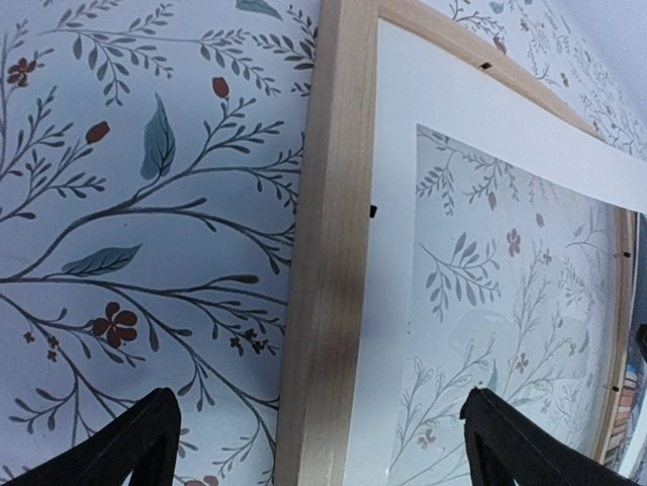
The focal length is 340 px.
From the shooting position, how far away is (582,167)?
218 mm

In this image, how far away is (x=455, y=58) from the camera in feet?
0.504

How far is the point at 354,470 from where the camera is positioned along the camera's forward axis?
5.23 inches

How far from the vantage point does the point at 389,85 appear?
137 millimetres

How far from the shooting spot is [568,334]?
21.7cm

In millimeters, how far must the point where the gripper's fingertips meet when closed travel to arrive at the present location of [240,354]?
40

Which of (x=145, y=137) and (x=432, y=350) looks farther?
(x=432, y=350)

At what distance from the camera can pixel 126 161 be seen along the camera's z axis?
10.7 cm

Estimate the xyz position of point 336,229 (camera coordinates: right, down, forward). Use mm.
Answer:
(5, -3, 110)

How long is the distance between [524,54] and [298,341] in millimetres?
281

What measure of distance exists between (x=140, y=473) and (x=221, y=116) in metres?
0.124

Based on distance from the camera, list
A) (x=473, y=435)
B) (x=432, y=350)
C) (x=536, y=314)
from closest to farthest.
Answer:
1. (x=473, y=435)
2. (x=432, y=350)
3. (x=536, y=314)

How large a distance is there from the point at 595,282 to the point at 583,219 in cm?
6.2

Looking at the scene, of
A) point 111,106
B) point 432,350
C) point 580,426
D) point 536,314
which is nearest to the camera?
point 111,106

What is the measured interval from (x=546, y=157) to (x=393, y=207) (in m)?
0.145

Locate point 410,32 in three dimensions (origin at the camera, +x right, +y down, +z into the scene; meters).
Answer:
(0.043, -0.098, 0.141)

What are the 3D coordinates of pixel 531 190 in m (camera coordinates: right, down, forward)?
(0.142, -0.032, 0.201)

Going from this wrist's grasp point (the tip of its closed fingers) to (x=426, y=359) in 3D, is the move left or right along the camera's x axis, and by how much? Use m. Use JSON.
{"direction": "right", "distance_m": 0.050}

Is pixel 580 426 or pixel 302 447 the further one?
pixel 580 426

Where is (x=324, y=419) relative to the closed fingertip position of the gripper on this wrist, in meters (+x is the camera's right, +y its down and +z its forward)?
(0.001, 0.009, 0.011)

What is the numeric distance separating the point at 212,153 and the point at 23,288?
8.6 cm

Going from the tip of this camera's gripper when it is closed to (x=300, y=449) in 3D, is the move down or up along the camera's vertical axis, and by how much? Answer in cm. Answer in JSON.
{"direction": "down", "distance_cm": 1.9}

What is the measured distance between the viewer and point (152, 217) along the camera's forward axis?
0.110 meters

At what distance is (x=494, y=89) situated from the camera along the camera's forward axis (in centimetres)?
16.7

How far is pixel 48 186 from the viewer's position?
94mm

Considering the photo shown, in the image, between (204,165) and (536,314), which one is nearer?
(204,165)

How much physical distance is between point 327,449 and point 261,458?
3.3 cm
